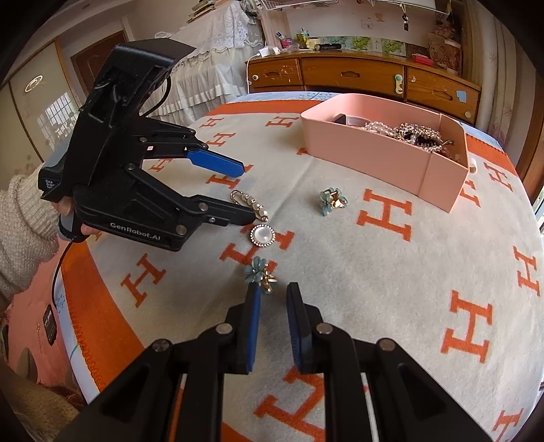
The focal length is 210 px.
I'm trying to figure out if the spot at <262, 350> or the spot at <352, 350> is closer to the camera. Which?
The spot at <352, 350>
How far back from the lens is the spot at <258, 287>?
About 11.5 centimetres
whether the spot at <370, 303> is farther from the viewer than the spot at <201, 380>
Yes
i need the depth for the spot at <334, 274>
About 13.1 centimetres
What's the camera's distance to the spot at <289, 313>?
About 10.2 centimetres
